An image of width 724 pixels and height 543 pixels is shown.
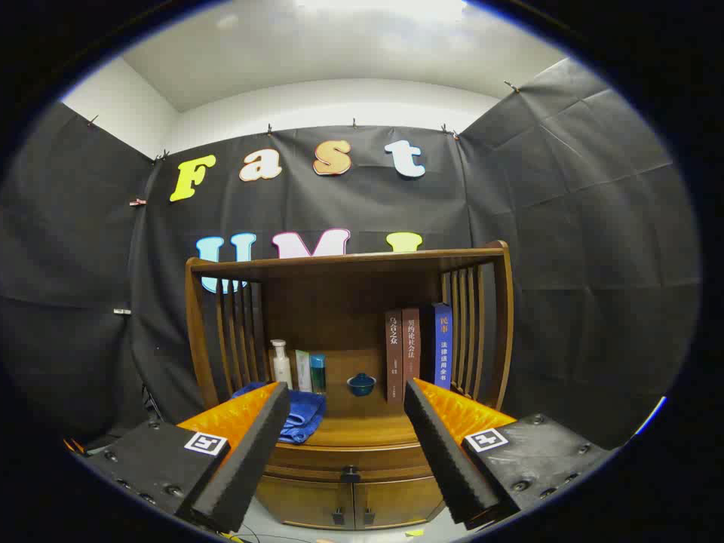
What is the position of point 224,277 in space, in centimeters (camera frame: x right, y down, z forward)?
(-29.2, 1.3, 46.9)

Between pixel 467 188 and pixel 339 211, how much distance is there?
715 mm

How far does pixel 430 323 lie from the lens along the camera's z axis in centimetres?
55.6

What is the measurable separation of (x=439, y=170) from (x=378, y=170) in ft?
1.12

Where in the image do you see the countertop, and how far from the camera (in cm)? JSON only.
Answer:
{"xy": [356, 426], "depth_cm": 40.9}

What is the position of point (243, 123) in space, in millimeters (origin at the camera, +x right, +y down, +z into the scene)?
(-767, -1160, 1220)

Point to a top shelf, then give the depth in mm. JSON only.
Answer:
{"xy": [348, 260], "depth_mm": 372}

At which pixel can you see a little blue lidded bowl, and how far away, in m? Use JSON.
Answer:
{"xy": [360, 384], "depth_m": 0.557}

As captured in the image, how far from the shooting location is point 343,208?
44.34 inches

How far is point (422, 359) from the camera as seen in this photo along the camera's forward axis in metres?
0.60

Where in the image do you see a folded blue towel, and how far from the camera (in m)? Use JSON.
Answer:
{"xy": [303, 413], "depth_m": 0.381}

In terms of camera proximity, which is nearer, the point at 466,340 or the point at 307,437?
the point at 307,437

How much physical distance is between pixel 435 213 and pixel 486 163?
0.48 metres

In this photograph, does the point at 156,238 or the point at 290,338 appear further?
the point at 156,238

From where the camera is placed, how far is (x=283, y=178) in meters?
1.14

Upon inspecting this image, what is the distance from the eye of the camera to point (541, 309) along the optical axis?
2.515 ft

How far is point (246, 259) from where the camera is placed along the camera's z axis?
104.3 cm

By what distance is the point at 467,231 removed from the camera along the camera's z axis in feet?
3.73

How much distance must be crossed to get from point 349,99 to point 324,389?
6.225 feet

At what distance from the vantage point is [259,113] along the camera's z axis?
124.5 cm

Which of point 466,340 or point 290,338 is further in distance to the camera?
point 290,338

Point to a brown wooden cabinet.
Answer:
[348,467]

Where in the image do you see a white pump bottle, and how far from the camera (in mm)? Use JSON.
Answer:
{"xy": [281, 364], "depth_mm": 563}
